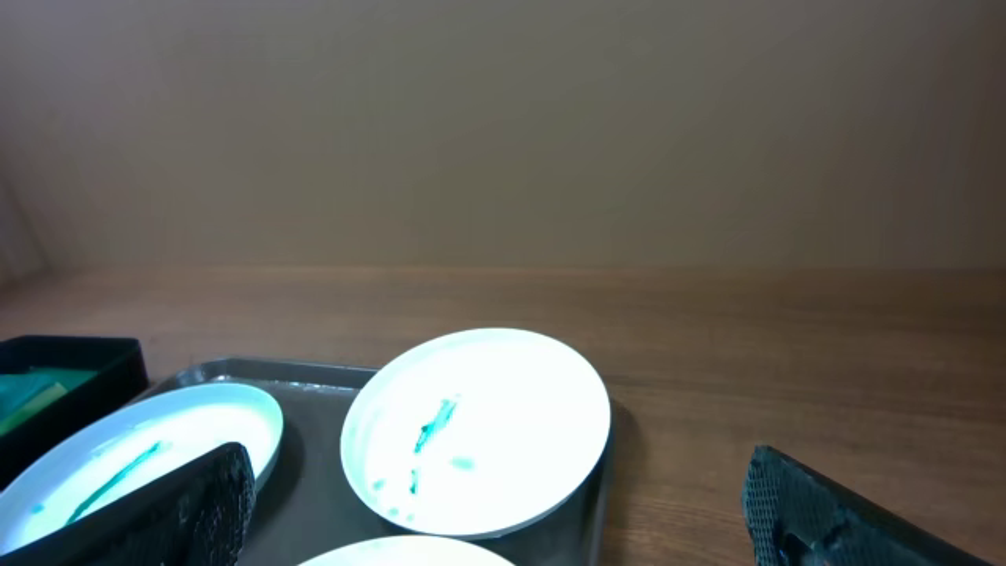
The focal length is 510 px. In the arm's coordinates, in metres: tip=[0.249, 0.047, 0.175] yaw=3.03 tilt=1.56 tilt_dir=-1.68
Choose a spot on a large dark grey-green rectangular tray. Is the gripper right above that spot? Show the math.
Large dark grey-green rectangular tray: at (312, 518)
Going straight down, the gripper lands: below the image
Offset right in the image ≈ -0.139 m
Offset up in the image ≈ 0.154 m
Image right, in the arm's axes = (cos(yaw), sin(yaw)) = (cos(3.03), sin(3.03)) = (-0.994, 0.111)
Image up, in the arm's axes = (-sin(yaw), cos(yaw)) = (-0.111, -0.994)
Move = offset right · image right + offset up · image up = -0.139 · (-0.994, 0.111) + 0.154 · (-0.111, -0.994) = (0.121, -0.169) m
Goal = tip + move = (0.249, 0.047) + (0.121, -0.169) = (0.370, -0.122) m
Distance to move = √(0.121² + (-0.169)²) = 0.208 m
Lined up (within 0.02 m)? 0.208 ≥ 0.02, so no
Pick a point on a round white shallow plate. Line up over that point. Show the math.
Round white shallow plate: at (477, 426)
Going straight down, the gripper lands: below the image
Offset right in the image ≈ -0.036 m
Offset up in the image ≈ 0.215 m
Image right, in the arm's axes = (cos(yaw), sin(yaw)) = (cos(3.03), sin(3.03)) = (-0.994, 0.111)
Image up, in the arm's axes = (-sin(yaw), cos(yaw)) = (-0.111, -0.994)
Move = offset right · image right + offset up · image up = -0.036 · (-0.994, 0.111) + 0.215 · (-0.111, -0.994) = (0.012, -0.218) m
Goal = tip + move = (0.249, 0.047) + (0.012, -0.218) = (0.261, -0.171) m
Distance to move = √(0.012² + (-0.218)²) = 0.218 m
Already lined up (within 0.02 m)? 0.218 ≥ 0.02, so no
